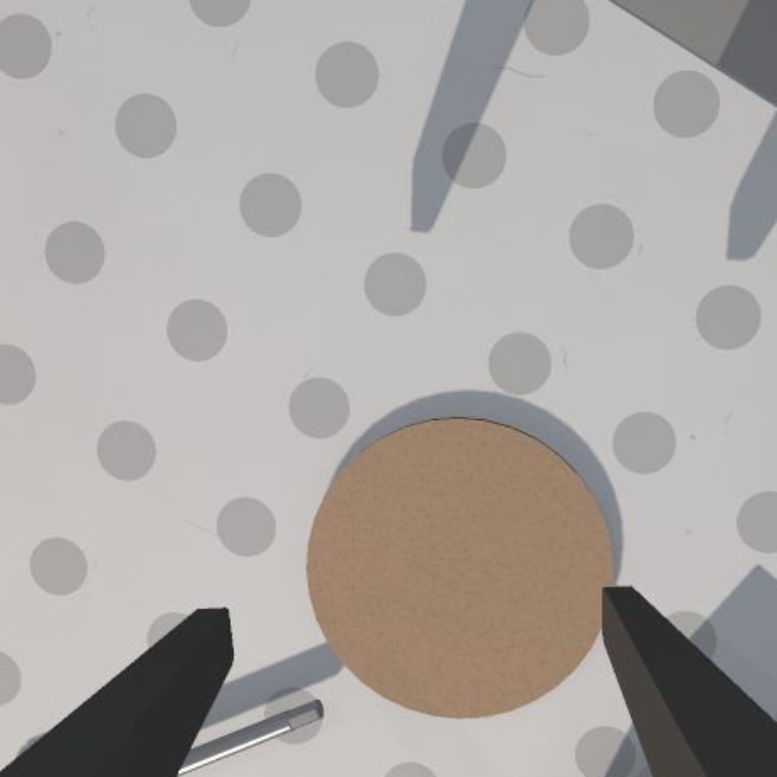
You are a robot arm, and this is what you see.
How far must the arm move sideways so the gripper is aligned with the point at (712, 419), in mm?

right: 88 mm

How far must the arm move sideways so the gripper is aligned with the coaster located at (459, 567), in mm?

right: 11 mm

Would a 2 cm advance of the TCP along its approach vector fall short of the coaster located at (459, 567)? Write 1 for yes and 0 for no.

1

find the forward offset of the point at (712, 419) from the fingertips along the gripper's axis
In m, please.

~0.046 m

